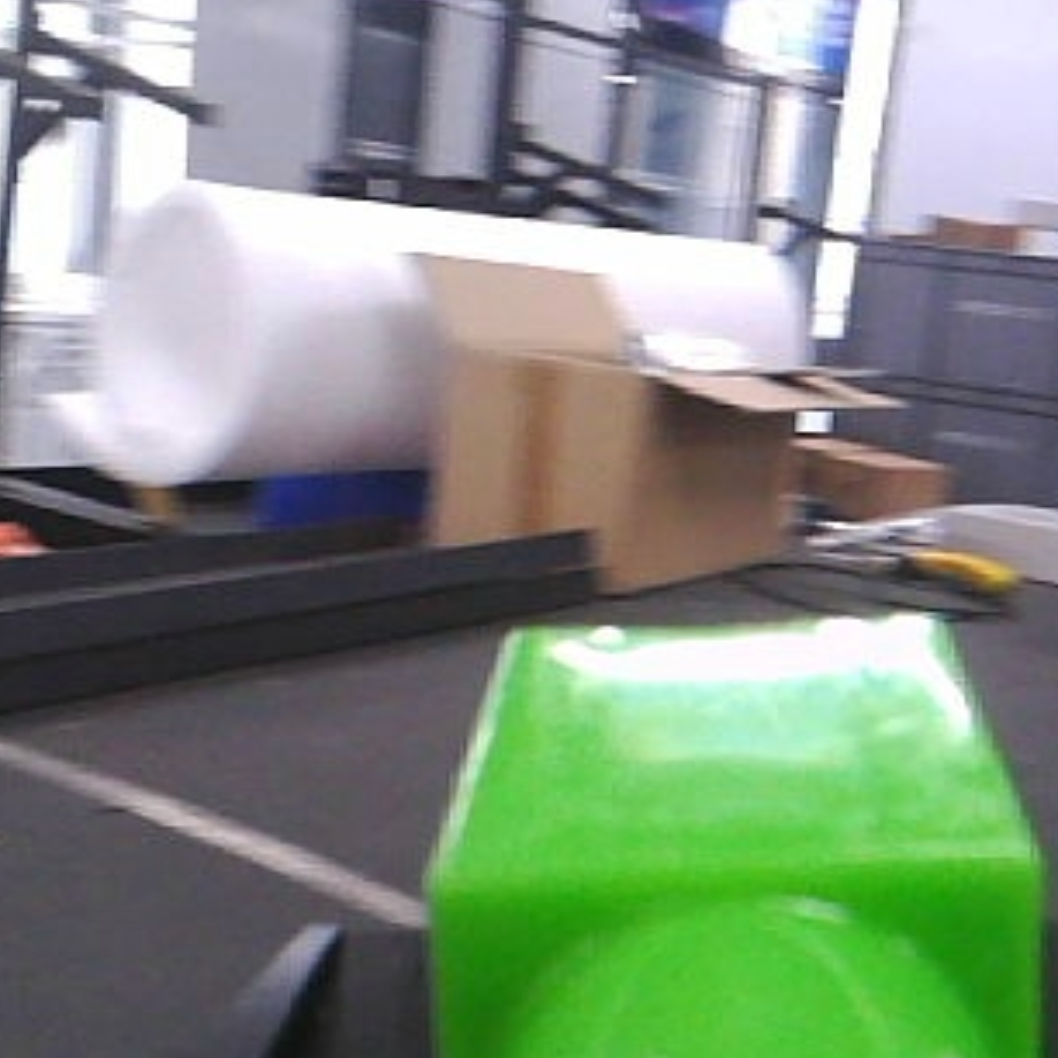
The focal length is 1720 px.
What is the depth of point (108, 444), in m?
1.981
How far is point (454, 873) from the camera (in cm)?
10.5
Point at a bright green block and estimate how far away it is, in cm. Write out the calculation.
Position in the image: (738, 869)
Edge pixels: (440, 1047), (1038, 1033)
Apparent size = sqrt((1038 - 440)^2 + (1047 - 1033)^2) = 598 px
Actual size ≈ 3.3 cm
Distance = focal length * actual size / apparent size = 1720 * 3.3 / 598 = 9.5 cm
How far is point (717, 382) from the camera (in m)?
1.826
